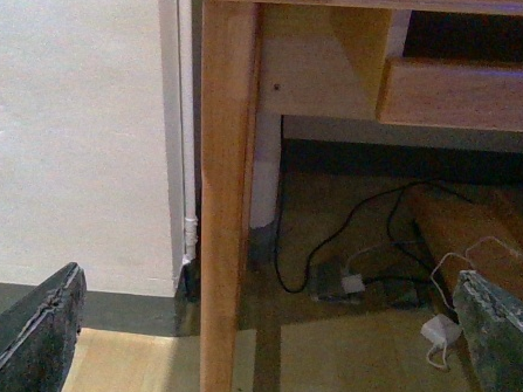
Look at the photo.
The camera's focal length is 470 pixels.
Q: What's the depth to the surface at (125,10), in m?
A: Approximately 0.623 metres.
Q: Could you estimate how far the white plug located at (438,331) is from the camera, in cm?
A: Approximately 97.7 centimetres.
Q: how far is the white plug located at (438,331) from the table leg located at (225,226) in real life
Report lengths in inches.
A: Approximately 28.0 inches.
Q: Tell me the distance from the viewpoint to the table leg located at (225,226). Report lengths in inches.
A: Approximately 17.1 inches.
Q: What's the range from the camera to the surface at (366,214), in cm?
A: Approximately 134.2 centimetres.
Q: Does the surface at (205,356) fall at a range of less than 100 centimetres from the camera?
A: Yes.
